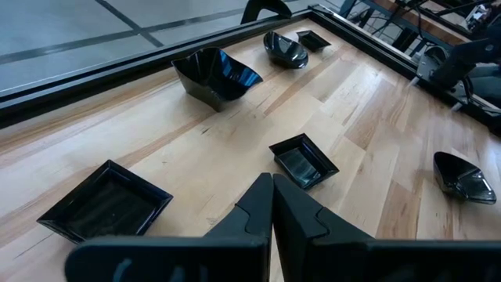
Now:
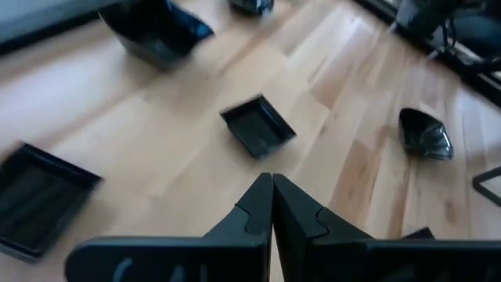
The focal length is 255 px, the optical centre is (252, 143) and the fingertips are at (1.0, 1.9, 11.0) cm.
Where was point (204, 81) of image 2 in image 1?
[252, 120]
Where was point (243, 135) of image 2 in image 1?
[289, 167]
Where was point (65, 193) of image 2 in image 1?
[138, 208]
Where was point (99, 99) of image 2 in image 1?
[165, 130]
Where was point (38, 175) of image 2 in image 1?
[117, 191]
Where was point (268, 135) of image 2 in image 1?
[311, 170]
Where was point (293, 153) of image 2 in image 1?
[335, 189]
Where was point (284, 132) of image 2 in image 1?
[326, 168]
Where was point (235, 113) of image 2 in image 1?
[281, 148]
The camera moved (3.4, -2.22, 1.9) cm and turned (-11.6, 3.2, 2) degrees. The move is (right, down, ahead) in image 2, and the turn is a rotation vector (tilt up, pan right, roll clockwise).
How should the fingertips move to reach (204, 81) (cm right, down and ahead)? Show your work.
Same point in image 1: (252, 120)
Lens distortion: small
Corrected for the turn = (252, 120) rotated by (11.6, -3.2, -2) degrees = (236, 66)
Shift in x = 236 - 204 = 32 px
Pixels from centre = 236 - 252 = -16 px
Depth = (focal length * move right - pixels from centre * move ahead) / shift = (255 * 3.4 - (-16) * 1.9) / 32 = (867 - (-30.4)) / 32 = 897.4 / 32 = 28.0 cm
Right of the camera = (x - centre x) * depth / focal length = (204 - 252) * 28.0 / 255 = -5.3 cm
Down from the camera = (y - centre y) * depth / focal length = (81 - 143) * 28.0 / 255 = -6.8 cm
From the fingertips = (right, down, depth) - fingertips = (-5.3, -6.8, 28.0) - (1.0, 1.9, 11.0) = (-6.3, -8.7, 17.0) cm
Between the fingers? no
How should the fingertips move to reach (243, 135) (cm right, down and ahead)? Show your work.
Same point in image 1: (289, 167)
Lens distortion: small
Corrected for the turn = (289, 167) rotated by (11.6, -3.2, -2) degrees = (274, 114)
Shift in x = 274 - 243 = 31 px
Pixels from centre = 274 - 252 = 22 px
Depth = (focal length * move right - pixels from centre * move ahead) / shift = (255 * 3.4 - 22 * 1.9) / 31 = (867 - 41.8) / 31 = 825.2 / 31 = 26.6 cm
Right of the camera = (x - centre x) * depth / focal length = (243 - 252) * 26.6 / 255 = -0.9 cm
Down from the camera = (y - centre y) * depth / focal length = (135 - 143) * 26.6 / 255 = -0.8 cm
From the fingertips = (right, down, depth) - fingertips = (-0.9, -0.8, 26.6) - (1.0, 1.9, 11.0) = (-1.9, -2.7, 15.6) cm
Between the fingers? no
